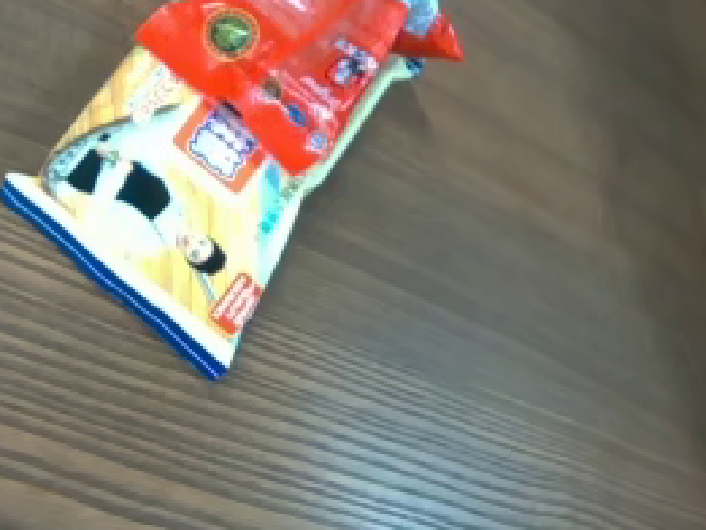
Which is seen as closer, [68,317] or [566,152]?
[68,317]

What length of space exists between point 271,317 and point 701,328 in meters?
0.36

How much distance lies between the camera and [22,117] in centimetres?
40.8

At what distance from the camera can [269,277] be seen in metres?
0.43

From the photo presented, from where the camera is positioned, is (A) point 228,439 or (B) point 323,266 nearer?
(A) point 228,439

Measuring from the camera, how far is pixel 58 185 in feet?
1.26

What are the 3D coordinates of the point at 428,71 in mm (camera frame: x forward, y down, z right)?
(560, -121, 46)

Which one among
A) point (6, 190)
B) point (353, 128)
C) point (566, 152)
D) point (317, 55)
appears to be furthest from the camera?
point (566, 152)

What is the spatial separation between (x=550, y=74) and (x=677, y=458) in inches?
11.04

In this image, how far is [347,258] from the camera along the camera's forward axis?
0.50 m

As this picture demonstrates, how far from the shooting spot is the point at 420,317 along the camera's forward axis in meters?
0.53

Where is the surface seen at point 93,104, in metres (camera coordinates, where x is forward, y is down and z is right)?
(0.411, -0.077, -0.125)

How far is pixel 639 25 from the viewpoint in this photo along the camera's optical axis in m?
0.69

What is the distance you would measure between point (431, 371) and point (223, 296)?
16.1 cm

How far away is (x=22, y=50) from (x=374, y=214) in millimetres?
216

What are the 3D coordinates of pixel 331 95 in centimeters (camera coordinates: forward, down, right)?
(42.8, -8.2, -1.2)

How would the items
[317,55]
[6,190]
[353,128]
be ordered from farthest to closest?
[353,128], [317,55], [6,190]

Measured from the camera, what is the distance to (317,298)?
0.49 metres

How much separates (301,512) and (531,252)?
0.767 ft

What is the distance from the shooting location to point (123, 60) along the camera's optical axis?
0.45 metres

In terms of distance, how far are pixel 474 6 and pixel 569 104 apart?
98mm

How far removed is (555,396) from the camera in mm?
579

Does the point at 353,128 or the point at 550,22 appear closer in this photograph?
the point at 353,128
